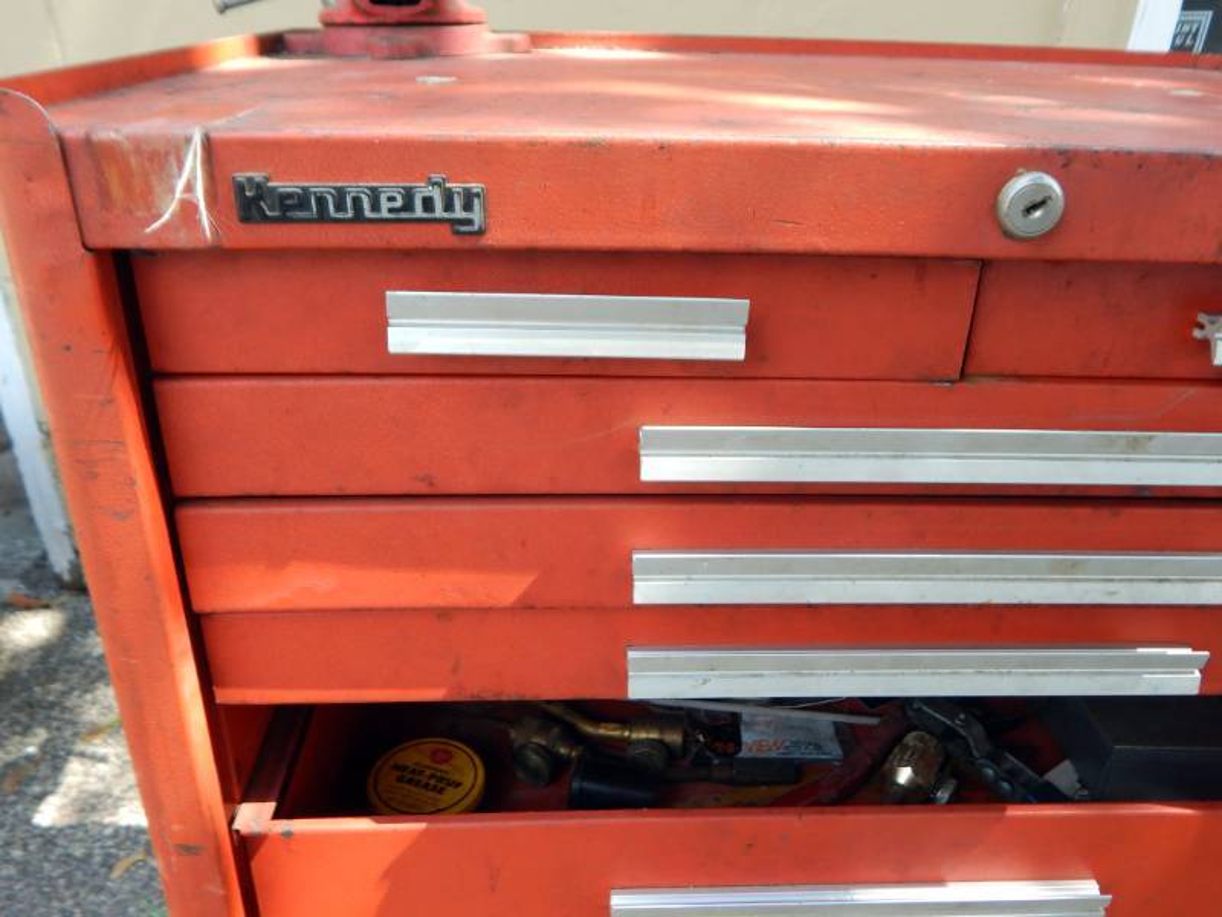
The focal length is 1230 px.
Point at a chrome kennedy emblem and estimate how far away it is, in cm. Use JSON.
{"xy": [362, 204], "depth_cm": 40.3}
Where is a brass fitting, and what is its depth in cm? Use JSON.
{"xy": [625, 731], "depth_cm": 61.4}
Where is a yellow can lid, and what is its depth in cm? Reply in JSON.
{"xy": [426, 778], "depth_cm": 60.3}
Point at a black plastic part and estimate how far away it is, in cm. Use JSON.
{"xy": [610, 786], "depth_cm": 57.9}
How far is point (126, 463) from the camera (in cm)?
42.8
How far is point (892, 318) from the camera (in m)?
0.436
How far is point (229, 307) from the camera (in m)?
0.427
